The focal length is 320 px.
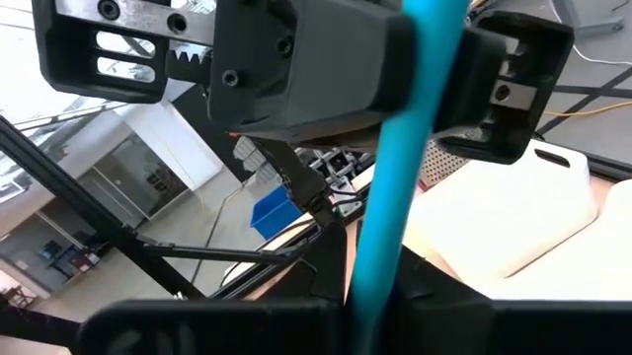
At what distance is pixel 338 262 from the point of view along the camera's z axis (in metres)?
0.073

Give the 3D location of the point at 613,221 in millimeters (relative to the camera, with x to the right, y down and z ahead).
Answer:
(290, 39, 310)

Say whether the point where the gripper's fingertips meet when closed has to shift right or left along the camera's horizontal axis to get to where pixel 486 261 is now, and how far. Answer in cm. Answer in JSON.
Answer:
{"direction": "right", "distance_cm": 18.3}

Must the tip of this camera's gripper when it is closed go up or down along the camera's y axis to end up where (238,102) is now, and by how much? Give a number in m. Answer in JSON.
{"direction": "up", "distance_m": 0.044}

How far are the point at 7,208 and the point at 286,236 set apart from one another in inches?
210.75

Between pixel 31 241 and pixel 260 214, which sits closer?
pixel 260 214

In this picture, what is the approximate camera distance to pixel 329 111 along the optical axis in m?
0.064

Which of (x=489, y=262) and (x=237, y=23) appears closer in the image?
(x=237, y=23)

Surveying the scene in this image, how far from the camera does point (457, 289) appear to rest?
0.061 meters

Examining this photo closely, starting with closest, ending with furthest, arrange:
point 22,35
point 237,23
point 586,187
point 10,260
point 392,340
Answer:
point 392,340
point 237,23
point 586,187
point 22,35
point 10,260

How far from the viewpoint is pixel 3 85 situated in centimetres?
339.1

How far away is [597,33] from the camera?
268.7 centimetres

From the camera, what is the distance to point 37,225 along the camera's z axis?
14.647 feet

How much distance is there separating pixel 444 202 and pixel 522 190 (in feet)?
0.329

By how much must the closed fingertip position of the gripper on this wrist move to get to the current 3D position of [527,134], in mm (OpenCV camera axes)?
(72, -37, 15)

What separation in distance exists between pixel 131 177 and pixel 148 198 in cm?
36.1

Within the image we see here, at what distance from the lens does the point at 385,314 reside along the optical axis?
6.9 cm

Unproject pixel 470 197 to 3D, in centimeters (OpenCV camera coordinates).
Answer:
(22.1, 2.3, 46.3)

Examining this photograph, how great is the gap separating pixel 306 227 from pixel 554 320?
810mm

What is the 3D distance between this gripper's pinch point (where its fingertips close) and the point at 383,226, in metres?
0.050

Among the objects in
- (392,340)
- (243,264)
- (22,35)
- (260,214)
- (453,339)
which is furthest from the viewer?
(22,35)

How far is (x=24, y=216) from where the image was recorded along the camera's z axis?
4362 mm

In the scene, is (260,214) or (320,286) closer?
(320,286)

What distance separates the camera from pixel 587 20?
2833 mm

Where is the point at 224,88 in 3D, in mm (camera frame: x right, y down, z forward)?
(-31, -31, 104)

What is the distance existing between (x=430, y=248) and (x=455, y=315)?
51.5 centimetres

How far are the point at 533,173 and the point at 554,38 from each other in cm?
38.0
